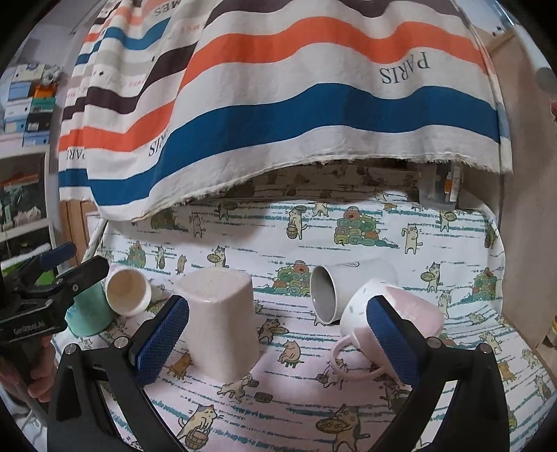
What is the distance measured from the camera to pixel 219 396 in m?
0.154

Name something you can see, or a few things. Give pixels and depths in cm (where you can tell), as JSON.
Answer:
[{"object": "wooden panel", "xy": [522, 226]}, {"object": "pink-and-white mug", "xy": [407, 316]}, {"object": "grey mug", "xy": [348, 288], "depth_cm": 24.1}, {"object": "clear container", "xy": [442, 191]}, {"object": "pale pink square cup", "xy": [219, 319], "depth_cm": 15.7}]

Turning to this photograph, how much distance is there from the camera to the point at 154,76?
12.21 inches

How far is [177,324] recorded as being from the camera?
9.3 centimetres

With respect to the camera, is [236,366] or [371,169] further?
[371,169]

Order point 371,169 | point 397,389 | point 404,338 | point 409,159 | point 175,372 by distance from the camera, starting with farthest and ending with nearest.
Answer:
point 371,169 > point 409,159 > point 175,372 > point 397,389 > point 404,338

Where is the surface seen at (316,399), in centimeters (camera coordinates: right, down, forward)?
(3.5, 15.2, 15.2)

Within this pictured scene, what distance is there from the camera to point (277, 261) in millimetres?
371

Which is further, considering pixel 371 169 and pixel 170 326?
pixel 371 169

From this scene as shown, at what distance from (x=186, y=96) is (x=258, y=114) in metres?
0.116

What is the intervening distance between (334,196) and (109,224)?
56.0cm

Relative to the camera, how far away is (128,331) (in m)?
0.227

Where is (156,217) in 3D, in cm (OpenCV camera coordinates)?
(-27.3, -3.9, 42.3)

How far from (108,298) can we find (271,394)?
26.0 centimetres

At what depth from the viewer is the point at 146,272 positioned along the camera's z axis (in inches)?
16.69

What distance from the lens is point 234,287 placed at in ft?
0.573

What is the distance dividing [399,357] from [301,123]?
0.292 metres

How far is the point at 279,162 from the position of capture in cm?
31.4
